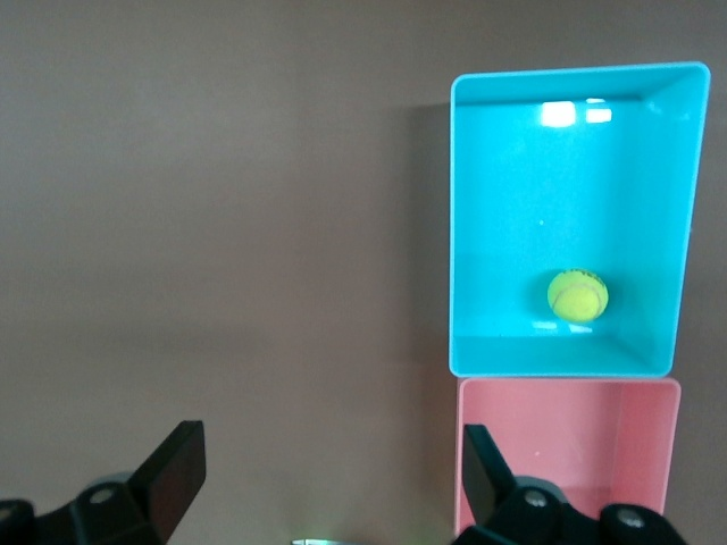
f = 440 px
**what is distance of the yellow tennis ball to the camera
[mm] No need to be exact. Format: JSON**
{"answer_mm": 506}

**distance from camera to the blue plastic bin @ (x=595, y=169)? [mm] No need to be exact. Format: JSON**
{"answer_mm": 525}

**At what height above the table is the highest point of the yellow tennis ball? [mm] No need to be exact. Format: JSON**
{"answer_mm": 55}

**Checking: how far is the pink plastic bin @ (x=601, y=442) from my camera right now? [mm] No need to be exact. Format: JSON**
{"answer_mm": 597}

